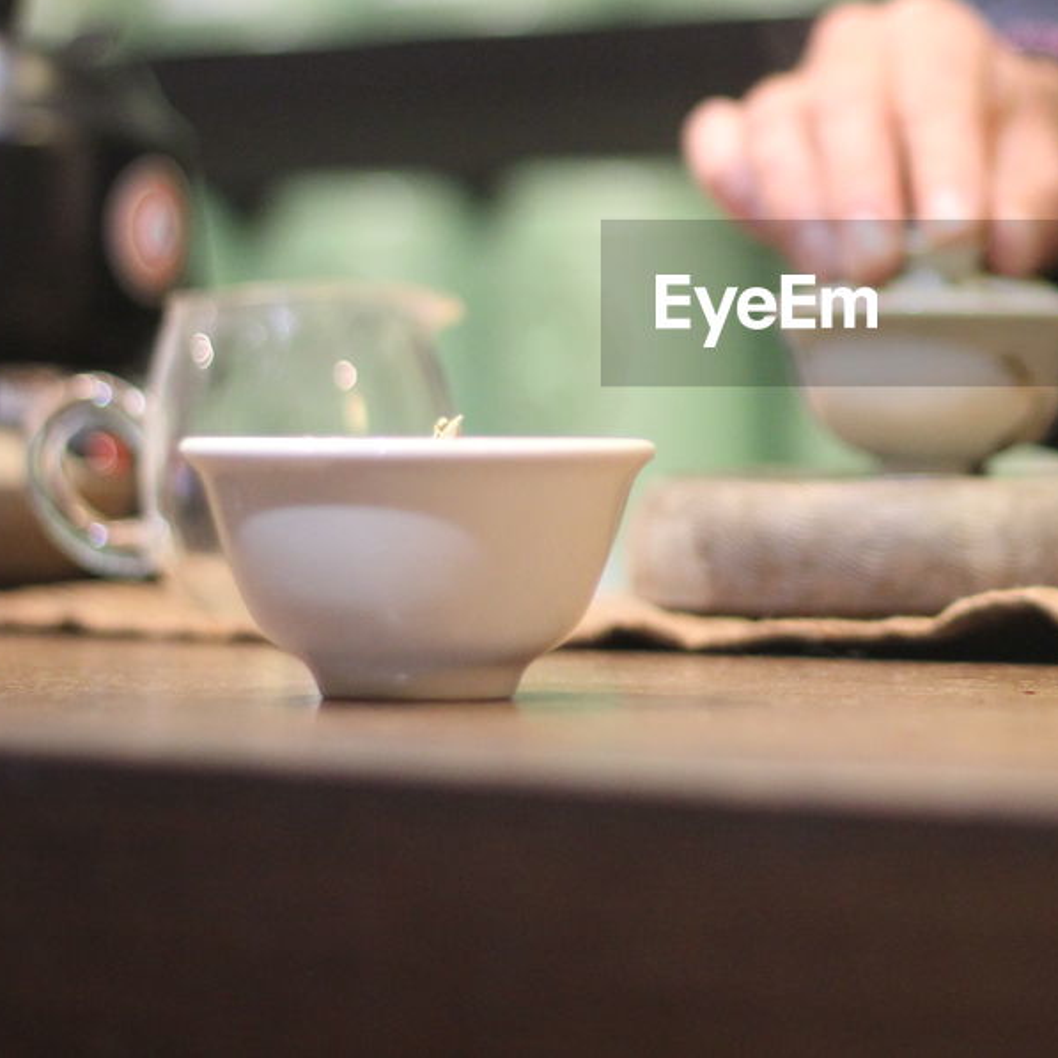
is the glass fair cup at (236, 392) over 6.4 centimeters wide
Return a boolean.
True
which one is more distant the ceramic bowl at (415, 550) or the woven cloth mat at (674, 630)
The woven cloth mat.
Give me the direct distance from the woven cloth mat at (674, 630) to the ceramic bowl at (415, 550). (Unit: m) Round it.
About 0.19 meters.
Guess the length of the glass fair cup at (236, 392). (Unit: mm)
About 140 millimeters.
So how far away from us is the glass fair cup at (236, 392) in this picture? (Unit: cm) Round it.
About 105 centimeters.
